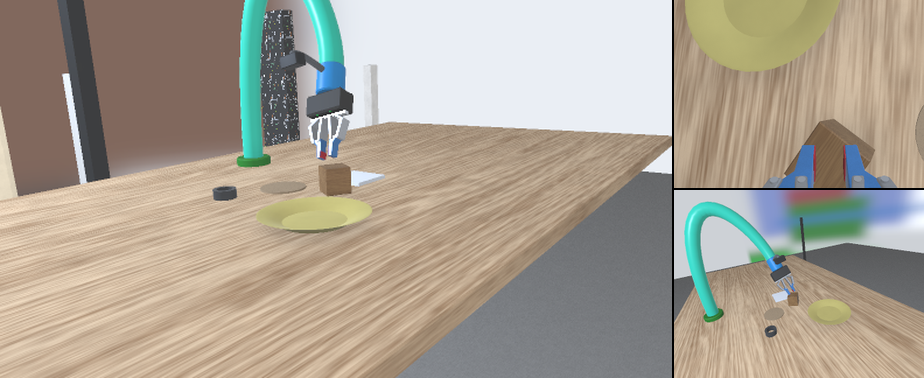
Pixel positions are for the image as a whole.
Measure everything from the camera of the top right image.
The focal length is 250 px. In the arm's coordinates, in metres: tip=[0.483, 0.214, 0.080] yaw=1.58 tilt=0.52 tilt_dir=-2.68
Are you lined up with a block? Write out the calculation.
Block: pixel (831, 162)
Spot straight below the gripper: (835, 151)
Offset right in the image ≈ -0.002 m
Offset up in the image ≈ -0.008 m
Image right, in the arm's axes = (cos(yaw), sin(yaw)) = (cos(1.58), sin(1.58)) = (-0.009, 1.000)
Image up, in the arm's axes = (-sin(yaw), cos(yaw)) = (-1.000, -0.009)
Move = offset right × image right + offset up × image up = -0.002 × (-0.009, 1.000) + (-0.008) × (-1.000, -0.009) = (0.008, -0.002) m
Target = tip + move = (0.483, 0.214) + (0.008, -0.002) = (0.491, 0.212) m
Length of the move = √(0.008² + (-0.002)²) = 0.008 m
Lined up (within 0.02 m)? 0.008 < 0.02, so yes
